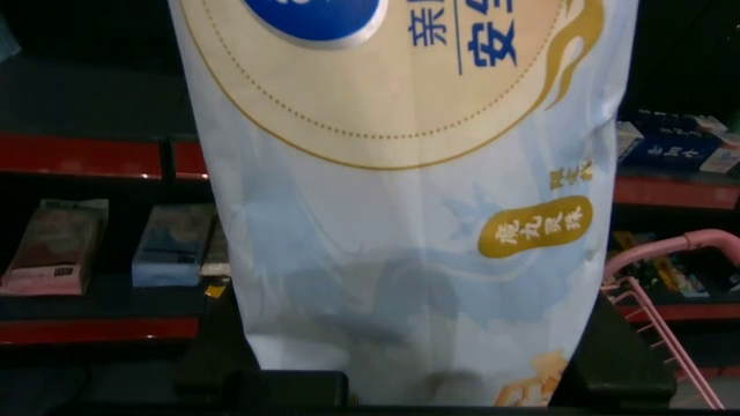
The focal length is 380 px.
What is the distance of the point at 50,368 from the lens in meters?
0.949

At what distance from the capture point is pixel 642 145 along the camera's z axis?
0.554 metres

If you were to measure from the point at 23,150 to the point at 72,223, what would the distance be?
1.412ft

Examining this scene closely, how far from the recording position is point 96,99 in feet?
1.407

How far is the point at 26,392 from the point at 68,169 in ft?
2.882

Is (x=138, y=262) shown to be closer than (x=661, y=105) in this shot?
Yes

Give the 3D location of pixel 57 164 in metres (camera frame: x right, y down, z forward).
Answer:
(-0.322, -0.047, 0.390)

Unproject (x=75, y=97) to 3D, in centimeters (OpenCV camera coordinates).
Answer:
(-33.1, -12.8, 42.5)

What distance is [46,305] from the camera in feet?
2.197

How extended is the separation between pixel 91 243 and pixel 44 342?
18.5 centimetres

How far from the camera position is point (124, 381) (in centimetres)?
96.4

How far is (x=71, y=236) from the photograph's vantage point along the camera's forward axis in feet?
2.355

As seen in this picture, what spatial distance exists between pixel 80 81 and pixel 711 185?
0.911m

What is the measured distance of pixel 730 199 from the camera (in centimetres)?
61.6

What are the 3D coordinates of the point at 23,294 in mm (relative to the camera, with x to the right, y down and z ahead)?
(-605, 147, 663)

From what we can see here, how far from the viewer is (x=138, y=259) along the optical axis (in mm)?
709

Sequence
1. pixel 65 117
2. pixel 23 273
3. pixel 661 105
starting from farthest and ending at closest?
pixel 661 105, pixel 23 273, pixel 65 117

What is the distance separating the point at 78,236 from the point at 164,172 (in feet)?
1.504

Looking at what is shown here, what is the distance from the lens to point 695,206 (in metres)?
0.604

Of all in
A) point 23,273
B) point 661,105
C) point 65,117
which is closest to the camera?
point 65,117

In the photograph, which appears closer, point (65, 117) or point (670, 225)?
point (65, 117)

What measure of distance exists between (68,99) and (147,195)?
1.360 ft
